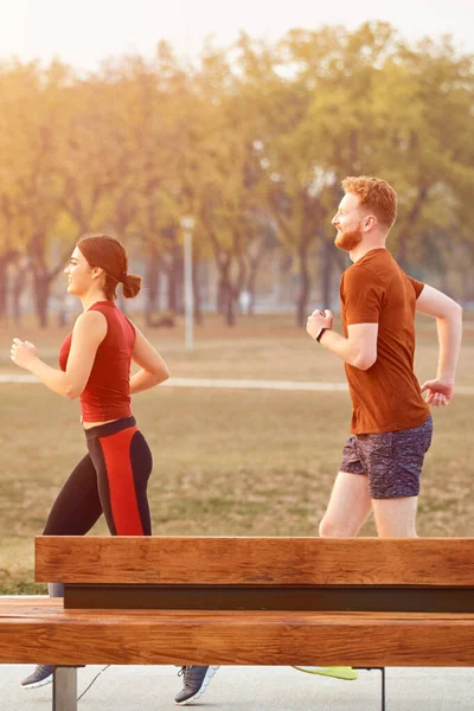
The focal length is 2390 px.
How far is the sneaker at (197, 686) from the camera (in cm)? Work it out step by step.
Opposite edges: (178, 671), (217, 671)
Real size across the view ≈ 13.3 cm
Size in the image = 217 − 178 = 39 px
Depth = focal length × real size ÷ size in the image = 2390 × 13.3 ÷ 39 = 815.1 cm
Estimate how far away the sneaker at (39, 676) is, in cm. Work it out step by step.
Opposite edges: (50, 665), (27, 688)
Real size across the view ≈ 11.6 cm
Size in the image = √((50 − 27)² + (688 − 665)²) = 33 px
Depth = focal length × real size ÷ size in the image = 2390 × 11.6 ÷ 33 = 840.1 cm
